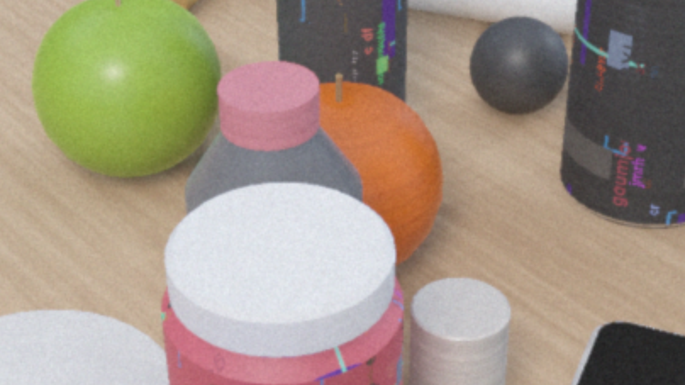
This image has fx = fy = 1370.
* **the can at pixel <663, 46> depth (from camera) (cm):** 49.7
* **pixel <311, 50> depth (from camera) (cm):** 54.5
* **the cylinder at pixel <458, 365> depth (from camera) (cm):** 42.3
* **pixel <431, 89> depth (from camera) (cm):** 63.7
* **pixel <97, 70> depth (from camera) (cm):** 53.3
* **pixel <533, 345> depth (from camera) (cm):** 49.0
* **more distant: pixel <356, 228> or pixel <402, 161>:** pixel <402, 161>
